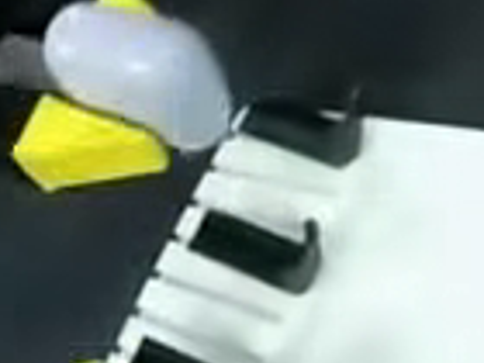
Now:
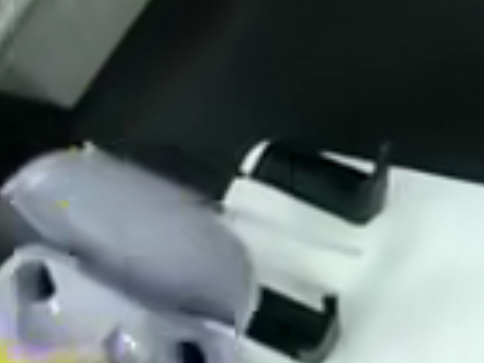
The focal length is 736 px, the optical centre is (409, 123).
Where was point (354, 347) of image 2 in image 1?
[335, 275]
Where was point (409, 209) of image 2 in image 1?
[382, 151]
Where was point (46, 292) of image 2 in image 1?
moved
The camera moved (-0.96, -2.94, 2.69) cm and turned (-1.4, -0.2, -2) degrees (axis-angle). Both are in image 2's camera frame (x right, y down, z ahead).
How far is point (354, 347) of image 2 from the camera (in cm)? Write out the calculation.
In image 1: (335, 275)
Lens distortion: too large to triangulate
Depth ≈ 26.1 cm
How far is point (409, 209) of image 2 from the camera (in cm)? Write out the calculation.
In image 1: (382, 151)
Lens distortion: small
With the camera's turn undone = (382, 151) rotated by (1.4, 0.2, 2) degrees = (384, 132)
Parallax in y = 132 − 209 = -77 px
Pixels from centre = 132 − 123 = 9 px
Depth = (focal length × move down − pixels from centre × move ahead) / parallax = (736 × (-2.94) − 9 × 2.69) / (-77) = (-2163.84 − 24.21) / (-77) = -2188.05 / (-77) = 28.4 cm
